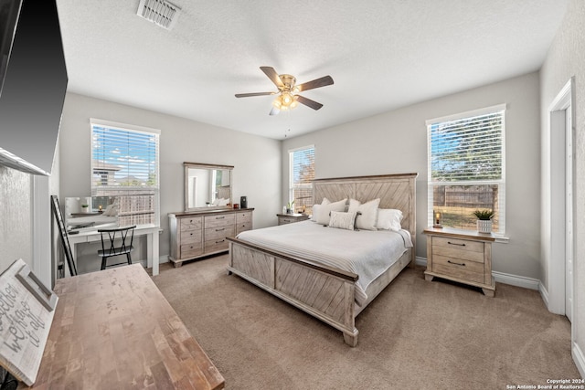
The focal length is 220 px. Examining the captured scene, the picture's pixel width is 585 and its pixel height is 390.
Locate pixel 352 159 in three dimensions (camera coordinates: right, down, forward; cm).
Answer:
(126, -75, 461)

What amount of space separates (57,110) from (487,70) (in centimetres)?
410

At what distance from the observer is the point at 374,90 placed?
3217 mm

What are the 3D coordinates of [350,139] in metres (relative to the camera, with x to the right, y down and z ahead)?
(1.23, -1.18, 4.64)

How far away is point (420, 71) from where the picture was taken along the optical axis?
272 centimetres

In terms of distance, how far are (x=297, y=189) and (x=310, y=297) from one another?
3.84 metres

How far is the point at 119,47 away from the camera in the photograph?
223cm

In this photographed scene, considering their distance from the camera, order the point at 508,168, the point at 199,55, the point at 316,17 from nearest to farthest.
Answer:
the point at 316,17
the point at 199,55
the point at 508,168

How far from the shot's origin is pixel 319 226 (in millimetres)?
3777

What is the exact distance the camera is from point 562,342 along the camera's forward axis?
6.05 feet

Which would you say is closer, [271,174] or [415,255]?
[415,255]

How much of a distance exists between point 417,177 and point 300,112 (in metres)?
2.37

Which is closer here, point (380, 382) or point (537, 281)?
point (380, 382)

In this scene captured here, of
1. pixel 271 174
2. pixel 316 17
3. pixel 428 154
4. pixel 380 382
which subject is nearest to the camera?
pixel 380 382

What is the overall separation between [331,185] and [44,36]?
172 inches

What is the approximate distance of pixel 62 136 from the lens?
10.4 feet

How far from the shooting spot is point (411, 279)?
313 cm

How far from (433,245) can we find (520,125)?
1.91m

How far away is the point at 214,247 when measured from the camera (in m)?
4.36

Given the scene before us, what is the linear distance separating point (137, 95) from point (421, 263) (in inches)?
205

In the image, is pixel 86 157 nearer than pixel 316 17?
No

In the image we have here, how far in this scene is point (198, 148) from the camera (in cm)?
455

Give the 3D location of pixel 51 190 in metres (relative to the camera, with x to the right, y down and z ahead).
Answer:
(-2.70, -0.05, 2.46)
